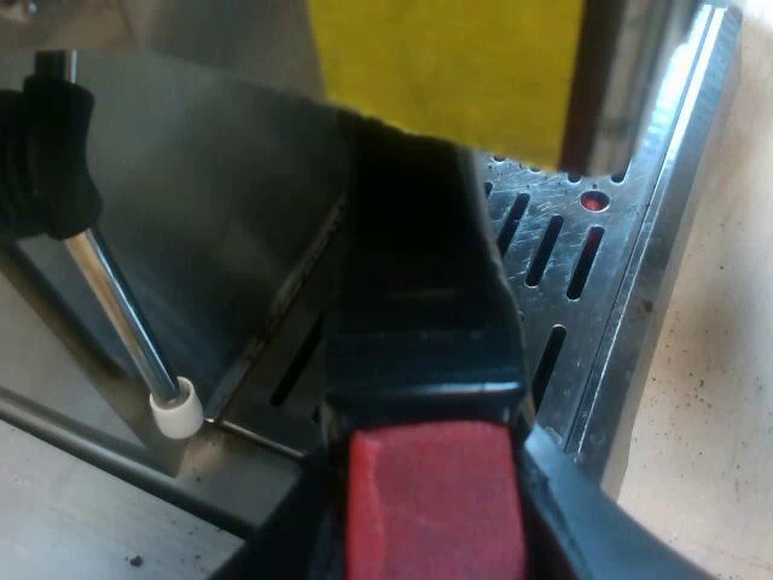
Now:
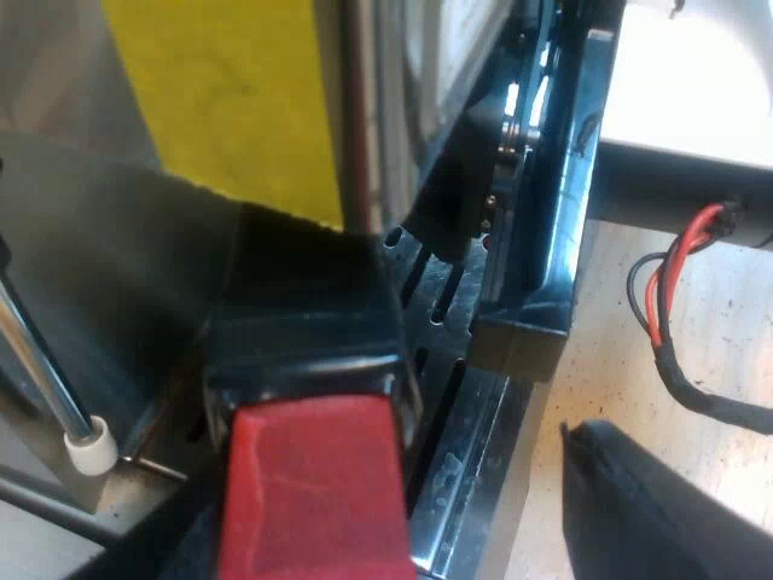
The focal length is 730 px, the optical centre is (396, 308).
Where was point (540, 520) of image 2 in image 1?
[637, 498]
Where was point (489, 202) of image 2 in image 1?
hidden
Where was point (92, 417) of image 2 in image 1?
[179, 378]
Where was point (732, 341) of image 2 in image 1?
out of view
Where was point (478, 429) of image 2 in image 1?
[580, 401]
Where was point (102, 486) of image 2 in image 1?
[183, 448]
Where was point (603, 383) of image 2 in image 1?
[704, 354]
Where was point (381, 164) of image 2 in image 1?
[630, 83]
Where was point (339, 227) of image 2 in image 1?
[551, 168]
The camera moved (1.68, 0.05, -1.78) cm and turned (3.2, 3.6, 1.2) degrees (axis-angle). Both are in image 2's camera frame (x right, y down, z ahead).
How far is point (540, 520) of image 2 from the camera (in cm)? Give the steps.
Same point in image 1: (637, 498)
Lens distortion: small
Without the rotation = (637, 498) rotated by (-3.2, -3.6, -1.2) degrees = (595, 534)
Shift in x = 595 − 540 = 55 px
Pixels from centre = 595 − 396 = 199 px
Depth = (focal length × move right − pixels from centre × move ahead) ÷ shift = (730 × 1.68 − 199 × (-1.78)) ÷ 55 = (1226.4 − (-354.22)) ÷ 55 = 1580.62 ÷ 55 = 28.7 cm
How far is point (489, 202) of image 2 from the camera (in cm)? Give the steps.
Same point in image 1: hidden, so can't triangulate
Estimated depth ≈ 18.1 cm
